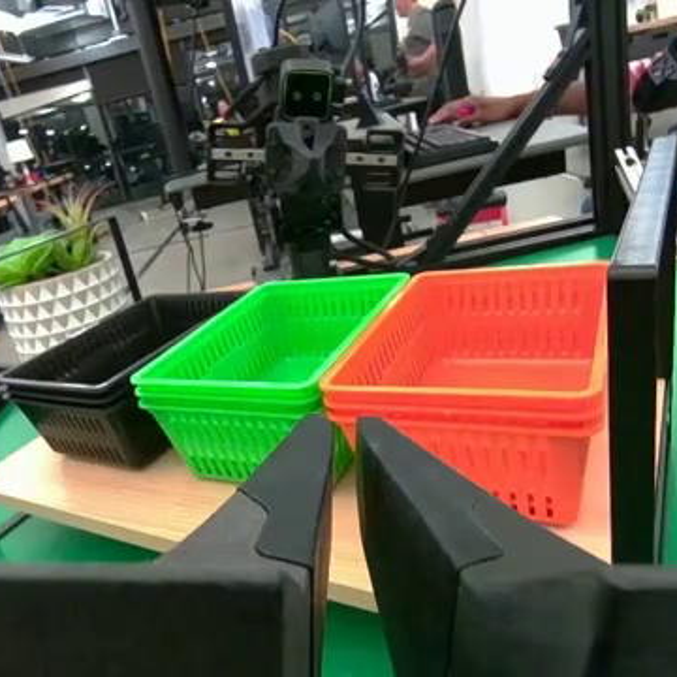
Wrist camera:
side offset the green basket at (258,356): left by 3 cm
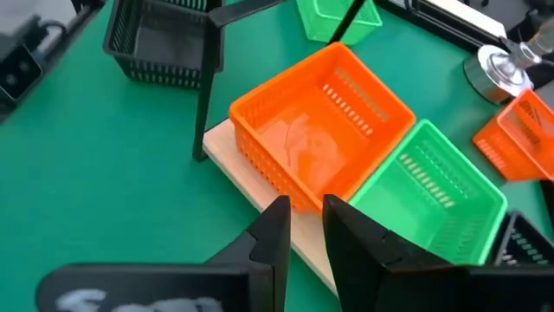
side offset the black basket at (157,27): left by 16 cm
